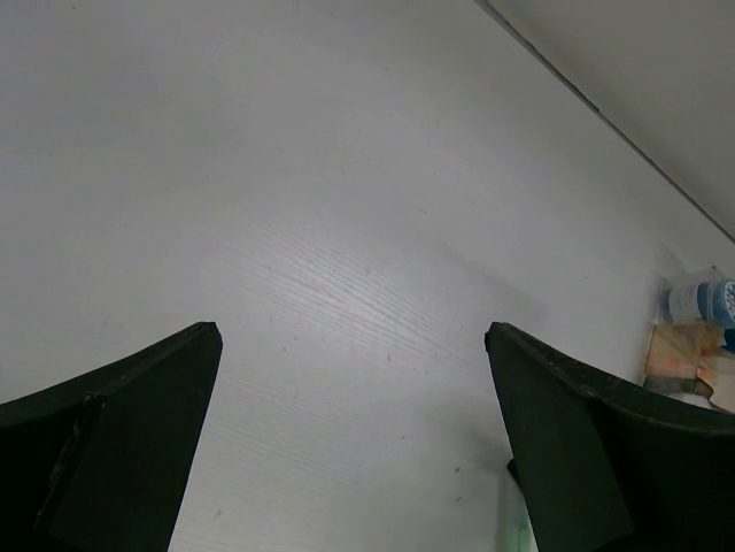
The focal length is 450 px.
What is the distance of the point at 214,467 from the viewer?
1.075 ft

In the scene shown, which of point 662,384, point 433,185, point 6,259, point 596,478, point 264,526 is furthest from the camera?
point 662,384

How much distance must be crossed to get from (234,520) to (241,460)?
0.043m

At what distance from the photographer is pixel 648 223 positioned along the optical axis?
0.620m

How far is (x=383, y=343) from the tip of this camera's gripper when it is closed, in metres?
0.259

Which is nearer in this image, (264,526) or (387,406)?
(264,526)

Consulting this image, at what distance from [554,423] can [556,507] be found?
0.060 ft

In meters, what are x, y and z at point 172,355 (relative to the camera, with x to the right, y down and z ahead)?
(-0.051, 0.019, 0.115)

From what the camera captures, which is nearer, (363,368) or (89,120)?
(89,120)

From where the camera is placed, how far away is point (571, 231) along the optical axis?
1.778 ft

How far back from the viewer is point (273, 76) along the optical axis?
1.270 feet

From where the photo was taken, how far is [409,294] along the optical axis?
1.389 feet

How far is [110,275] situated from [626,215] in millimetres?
604

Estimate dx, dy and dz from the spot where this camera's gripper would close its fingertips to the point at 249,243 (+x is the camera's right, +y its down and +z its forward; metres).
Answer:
(-0.091, -0.048, 0.210)

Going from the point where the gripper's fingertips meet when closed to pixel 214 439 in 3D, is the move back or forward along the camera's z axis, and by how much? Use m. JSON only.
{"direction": "forward", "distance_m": 0.180}

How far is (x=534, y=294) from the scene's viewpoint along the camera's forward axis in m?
0.500

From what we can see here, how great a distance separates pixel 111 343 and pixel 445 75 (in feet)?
1.333

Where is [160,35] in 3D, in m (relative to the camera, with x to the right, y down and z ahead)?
(-0.164, -0.193, 0.347)

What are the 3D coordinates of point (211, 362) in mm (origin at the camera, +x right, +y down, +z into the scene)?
(-50, 25, 142)

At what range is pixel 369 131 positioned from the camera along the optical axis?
0.425 m

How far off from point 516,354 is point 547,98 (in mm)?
524

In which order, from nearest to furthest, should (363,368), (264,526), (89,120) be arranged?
(89,120) < (264,526) < (363,368)

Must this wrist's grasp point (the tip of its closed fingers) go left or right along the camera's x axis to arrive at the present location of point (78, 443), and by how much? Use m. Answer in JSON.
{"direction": "left", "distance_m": 0.046}

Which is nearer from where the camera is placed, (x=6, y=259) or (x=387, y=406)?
(x=6, y=259)

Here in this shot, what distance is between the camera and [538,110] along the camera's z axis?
1.773 feet

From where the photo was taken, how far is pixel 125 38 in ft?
1.099

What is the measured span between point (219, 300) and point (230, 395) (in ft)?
0.236
